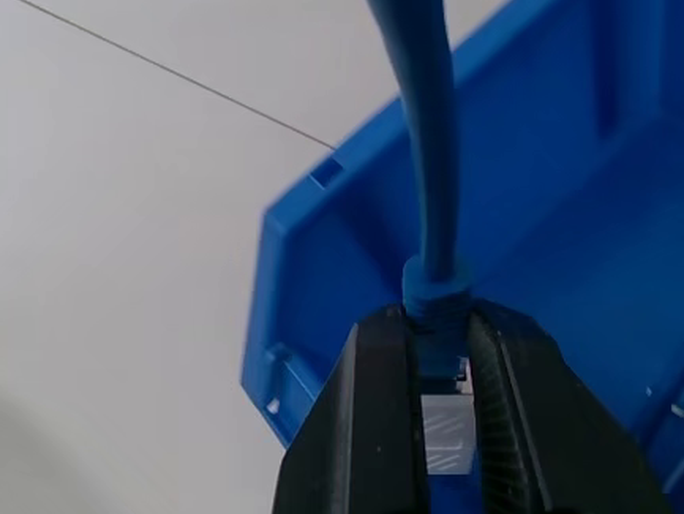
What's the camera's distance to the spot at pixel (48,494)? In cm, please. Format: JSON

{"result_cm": 24.1}

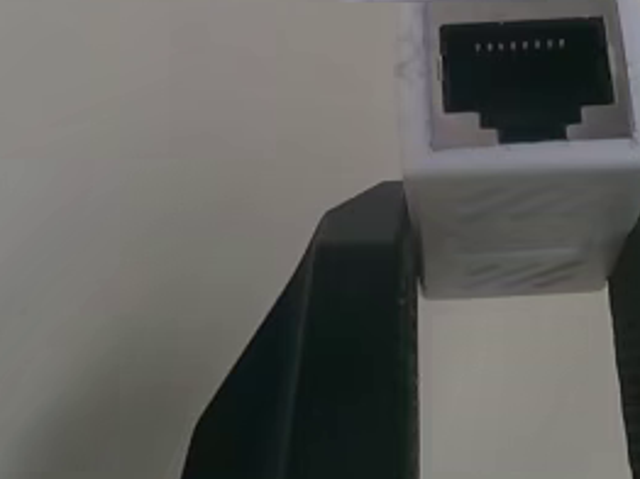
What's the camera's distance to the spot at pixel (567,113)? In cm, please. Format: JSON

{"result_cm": 7.7}

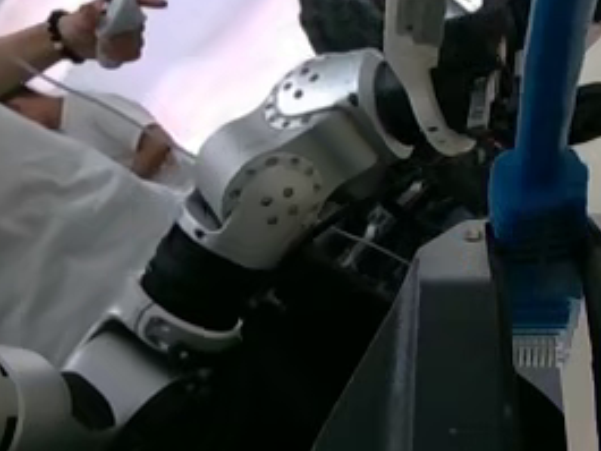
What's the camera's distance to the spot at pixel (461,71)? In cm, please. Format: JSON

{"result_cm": 40.3}

